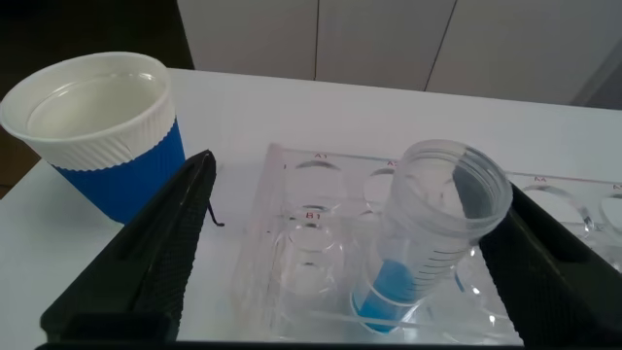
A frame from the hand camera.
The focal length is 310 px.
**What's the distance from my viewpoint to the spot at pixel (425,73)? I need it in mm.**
Its depth is about 1086 millimeters.

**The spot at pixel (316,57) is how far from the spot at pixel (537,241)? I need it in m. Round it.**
Around 1.07 meters, point to point.

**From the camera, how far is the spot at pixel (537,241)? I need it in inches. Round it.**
It's 3 inches away.

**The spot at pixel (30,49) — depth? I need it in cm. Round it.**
About 189 centimeters.

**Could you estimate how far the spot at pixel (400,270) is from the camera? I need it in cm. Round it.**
Its depth is about 10 centimeters.

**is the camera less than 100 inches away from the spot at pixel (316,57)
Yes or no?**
yes

